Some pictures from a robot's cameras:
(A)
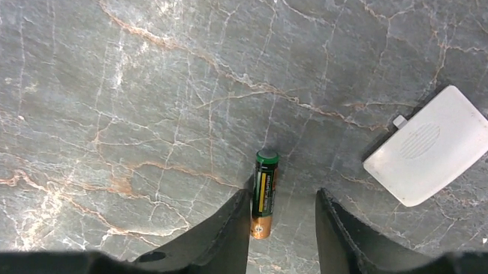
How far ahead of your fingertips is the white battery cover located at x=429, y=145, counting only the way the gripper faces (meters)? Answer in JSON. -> {"value_m": 0.008}
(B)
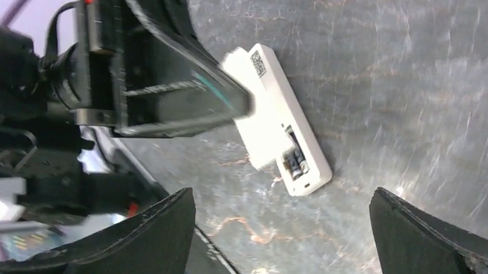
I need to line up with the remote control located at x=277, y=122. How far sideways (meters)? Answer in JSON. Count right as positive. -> {"right_m": -0.003}
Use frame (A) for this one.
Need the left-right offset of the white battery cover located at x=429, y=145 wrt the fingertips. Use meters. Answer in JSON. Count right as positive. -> {"right_m": 0.062}
